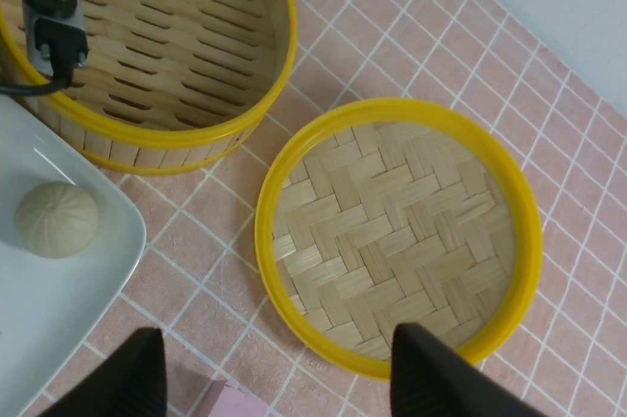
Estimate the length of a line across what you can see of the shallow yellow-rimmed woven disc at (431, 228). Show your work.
Physical size ~ 22.2 cm
Endpoints: (258, 259), (536, 211)
Size in pixels = sqrt((536 - 258)**2 + (259 - 211)**2) = 282 px
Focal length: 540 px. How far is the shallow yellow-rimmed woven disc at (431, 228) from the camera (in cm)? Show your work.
Distance = focal length * physical size / size in pixels = 540 * 22.2 / 282 = 42.5 cm
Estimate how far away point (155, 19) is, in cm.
44.1
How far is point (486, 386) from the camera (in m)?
0.088
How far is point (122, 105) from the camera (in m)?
0.411
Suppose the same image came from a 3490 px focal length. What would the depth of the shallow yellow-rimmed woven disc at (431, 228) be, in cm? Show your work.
Distance = focal length * physical size / size in pixels = 3490 * 22.2 / 282 = 274.7 cm
